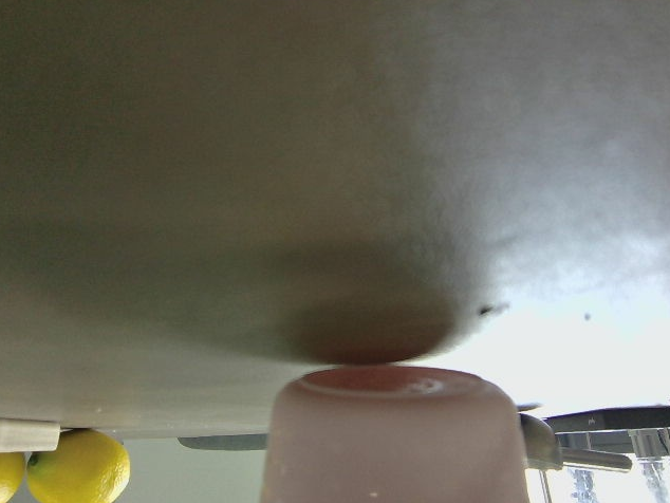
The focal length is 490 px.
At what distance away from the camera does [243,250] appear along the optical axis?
0.056 metres

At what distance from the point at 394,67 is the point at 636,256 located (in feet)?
0.162

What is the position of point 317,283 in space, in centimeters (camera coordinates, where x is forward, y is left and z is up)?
(6.8, 0.2, -0.4)

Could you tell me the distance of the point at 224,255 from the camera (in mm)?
57

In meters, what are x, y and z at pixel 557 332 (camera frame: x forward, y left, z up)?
(0.108, -0.049, -0.018)

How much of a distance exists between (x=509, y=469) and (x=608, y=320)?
0.036m

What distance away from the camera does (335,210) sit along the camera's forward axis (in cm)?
4.7

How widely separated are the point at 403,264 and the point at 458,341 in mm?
58

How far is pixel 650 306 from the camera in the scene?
0.294ft

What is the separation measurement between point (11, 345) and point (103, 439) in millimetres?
376

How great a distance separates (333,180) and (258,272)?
0.97 inches

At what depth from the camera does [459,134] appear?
37mm

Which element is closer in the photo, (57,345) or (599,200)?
(599,200)

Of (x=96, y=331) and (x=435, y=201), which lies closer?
(x=435, y=201)

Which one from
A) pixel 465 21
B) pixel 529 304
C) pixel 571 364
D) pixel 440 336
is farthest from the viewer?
pixel 571 364

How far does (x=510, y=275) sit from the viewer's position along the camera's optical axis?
0.068m

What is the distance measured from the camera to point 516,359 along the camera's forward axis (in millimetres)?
145

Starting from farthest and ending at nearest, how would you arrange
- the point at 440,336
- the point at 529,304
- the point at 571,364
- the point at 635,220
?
the point at 571,364 > the point at 440,336 > the point at 529,304 > the point at 635,220

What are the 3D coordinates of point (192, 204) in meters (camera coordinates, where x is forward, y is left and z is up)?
(0.045, 0.013, 0.004)

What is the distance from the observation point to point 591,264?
6.6cm

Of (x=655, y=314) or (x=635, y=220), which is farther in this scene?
(x=655, y=314)

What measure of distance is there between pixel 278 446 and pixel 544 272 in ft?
0.222

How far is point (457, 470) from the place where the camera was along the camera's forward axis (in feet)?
0.299
